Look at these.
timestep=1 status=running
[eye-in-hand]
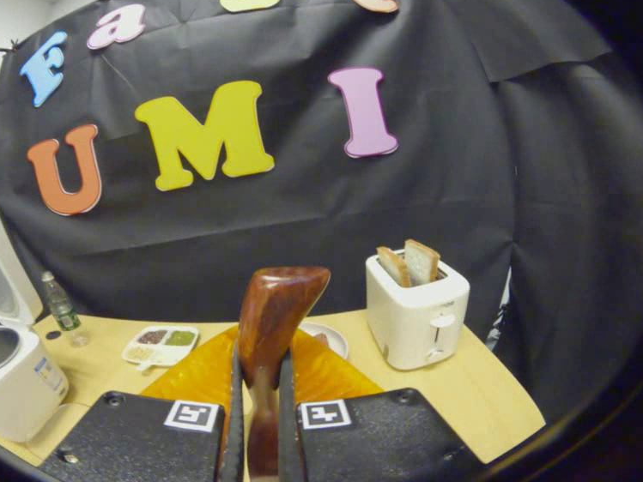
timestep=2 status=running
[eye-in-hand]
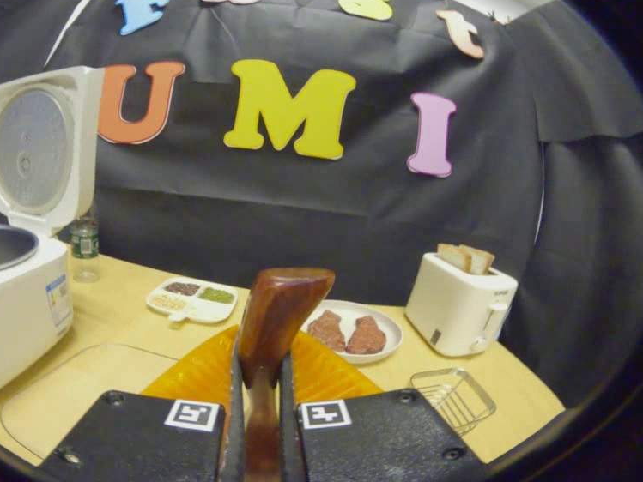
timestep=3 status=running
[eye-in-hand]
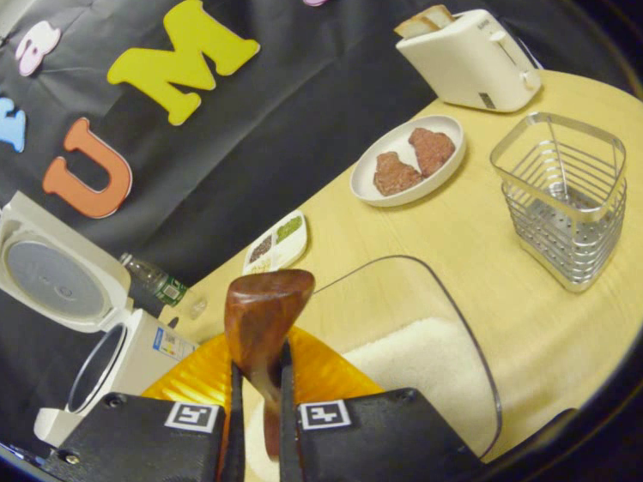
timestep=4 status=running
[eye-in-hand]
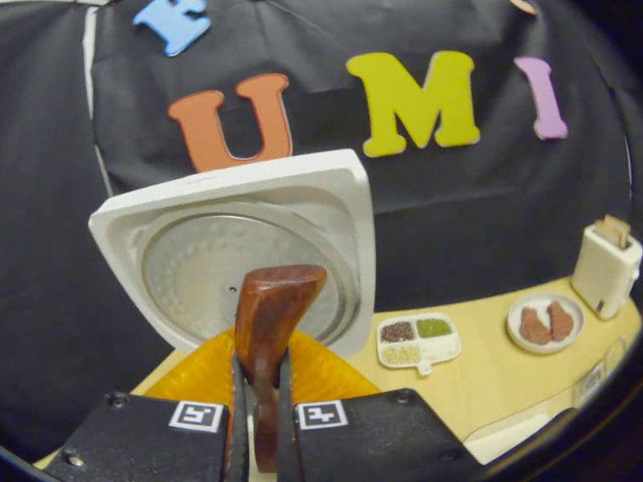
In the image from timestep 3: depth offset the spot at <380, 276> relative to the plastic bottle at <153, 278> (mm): -168
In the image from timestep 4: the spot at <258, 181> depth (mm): 155
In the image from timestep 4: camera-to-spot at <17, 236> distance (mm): 411
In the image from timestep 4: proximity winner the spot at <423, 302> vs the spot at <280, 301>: spot at <280, 301>
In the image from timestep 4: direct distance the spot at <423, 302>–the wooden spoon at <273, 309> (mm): 820
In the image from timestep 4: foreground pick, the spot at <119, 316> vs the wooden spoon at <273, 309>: wooden spoon at <273, 309>
